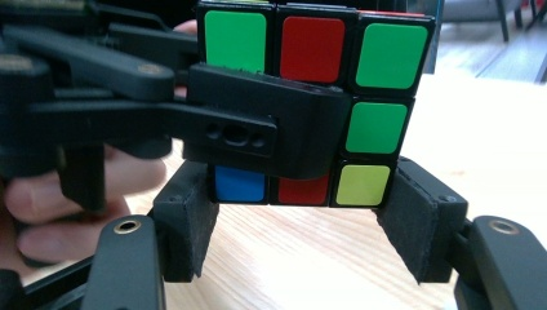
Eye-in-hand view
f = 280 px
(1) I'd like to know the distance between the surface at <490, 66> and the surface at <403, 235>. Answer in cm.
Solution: 267.0
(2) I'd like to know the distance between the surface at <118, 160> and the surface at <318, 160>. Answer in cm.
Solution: 9.8
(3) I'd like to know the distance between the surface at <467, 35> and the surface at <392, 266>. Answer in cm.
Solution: 354.8
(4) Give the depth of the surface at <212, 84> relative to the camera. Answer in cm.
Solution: 6.4
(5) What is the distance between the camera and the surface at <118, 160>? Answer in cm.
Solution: 12.6
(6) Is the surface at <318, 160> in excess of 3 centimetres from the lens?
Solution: yep
